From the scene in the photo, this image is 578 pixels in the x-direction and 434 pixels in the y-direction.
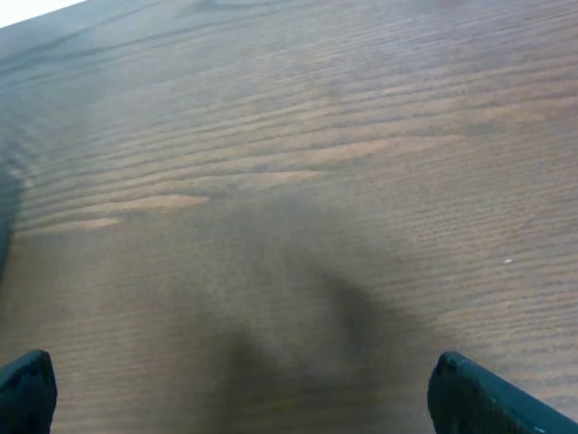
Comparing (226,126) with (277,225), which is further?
(226,126)

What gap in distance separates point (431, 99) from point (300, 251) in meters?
0.138

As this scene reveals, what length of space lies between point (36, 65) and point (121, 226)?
25.3cm

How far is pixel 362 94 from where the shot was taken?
314 mm

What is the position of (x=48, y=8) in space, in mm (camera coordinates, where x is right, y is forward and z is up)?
(-278, 488, 242)

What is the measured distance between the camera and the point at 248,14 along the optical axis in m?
0.401

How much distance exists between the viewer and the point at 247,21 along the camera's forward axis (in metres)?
0.395

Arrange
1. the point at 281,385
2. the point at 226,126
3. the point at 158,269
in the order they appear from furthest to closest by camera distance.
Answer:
the point at 226,126
the point at 158,269
the point at 281,385

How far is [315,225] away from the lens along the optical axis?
0.843 feet

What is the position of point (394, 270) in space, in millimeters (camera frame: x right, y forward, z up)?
(52, 233, -27)

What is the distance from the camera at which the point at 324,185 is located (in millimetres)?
273

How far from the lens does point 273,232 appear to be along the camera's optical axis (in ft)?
0.847

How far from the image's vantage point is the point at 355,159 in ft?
0.921

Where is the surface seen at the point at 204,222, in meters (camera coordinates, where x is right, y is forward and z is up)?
(-0.052, 0.270, -0.003)

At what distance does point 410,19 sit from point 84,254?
11.60 inches

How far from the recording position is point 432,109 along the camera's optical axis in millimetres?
295

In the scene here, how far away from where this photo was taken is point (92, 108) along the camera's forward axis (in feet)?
1.176

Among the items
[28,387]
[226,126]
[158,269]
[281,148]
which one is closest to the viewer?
[28,387]

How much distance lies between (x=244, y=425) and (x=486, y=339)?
0.375 feet

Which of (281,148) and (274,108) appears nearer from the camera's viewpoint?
(281,148)

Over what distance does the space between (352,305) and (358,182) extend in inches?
3.06

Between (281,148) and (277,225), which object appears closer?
(277,225)
